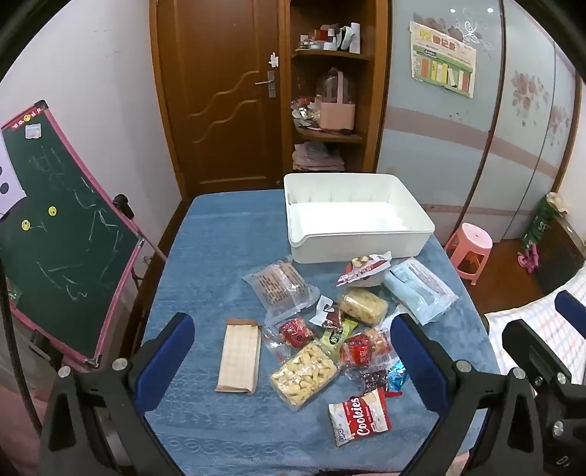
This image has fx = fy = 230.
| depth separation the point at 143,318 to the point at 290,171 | 62.5 cm |
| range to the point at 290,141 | 152.9 cm |
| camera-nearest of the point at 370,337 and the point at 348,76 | the point at 370,337 |
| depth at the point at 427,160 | 101.6 cm |
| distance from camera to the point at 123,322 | 88.6 cm |
